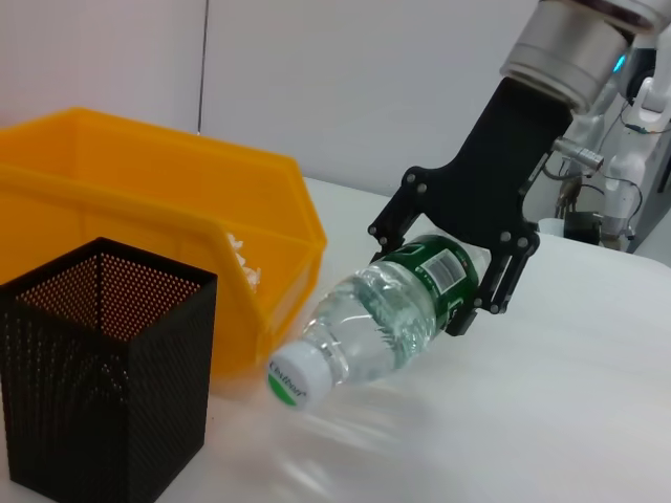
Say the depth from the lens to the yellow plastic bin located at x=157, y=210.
About 35.7 centimetres
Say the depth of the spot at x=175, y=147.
About 48.1 centimetres
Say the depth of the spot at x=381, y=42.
About 73.4 centimetres
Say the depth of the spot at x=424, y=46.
About 72.5 centimetres
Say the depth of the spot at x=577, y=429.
About 42.9 centimetres
